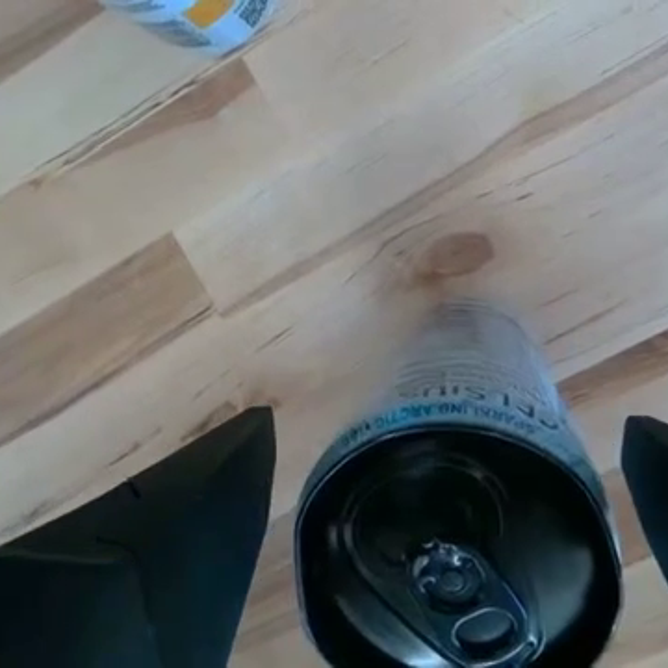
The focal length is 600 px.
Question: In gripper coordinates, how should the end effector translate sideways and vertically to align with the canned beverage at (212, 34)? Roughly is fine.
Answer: left 8 centimetres and up 8 centimetres

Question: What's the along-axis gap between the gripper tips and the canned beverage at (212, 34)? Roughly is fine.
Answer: 14 centimetres

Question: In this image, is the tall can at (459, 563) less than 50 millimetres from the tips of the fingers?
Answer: yep

